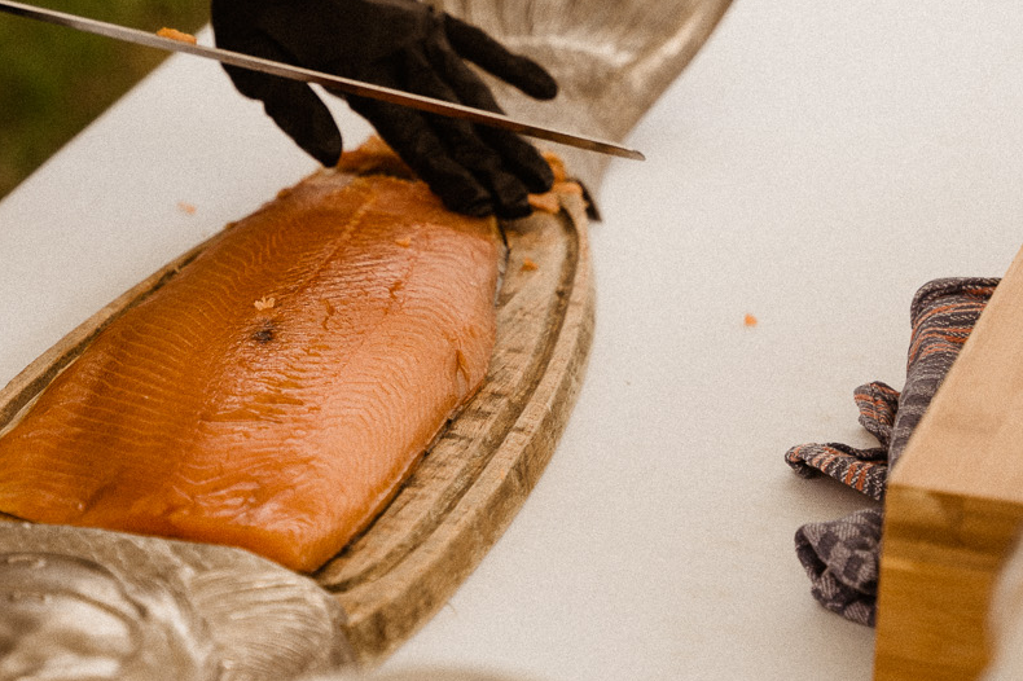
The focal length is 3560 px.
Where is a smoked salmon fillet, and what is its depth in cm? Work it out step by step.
Location: (267, 373)
Opposite edges: (17, 515), (495, 234)
Apparent size = sqrt((495 - 17)**2 + (515 - 234)**2) = 554 px
Real size ~ 18.3 cm
Depth = focal length * real size / apparent size = 3560 * 18.3 / 554 = 117.6 cm
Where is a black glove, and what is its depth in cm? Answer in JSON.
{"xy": [368, 42], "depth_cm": 133.4}
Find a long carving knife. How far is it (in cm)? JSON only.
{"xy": [254, 66], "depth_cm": 126.7}
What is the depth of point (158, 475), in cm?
112.5
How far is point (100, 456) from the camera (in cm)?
114.6
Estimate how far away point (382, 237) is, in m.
1.270
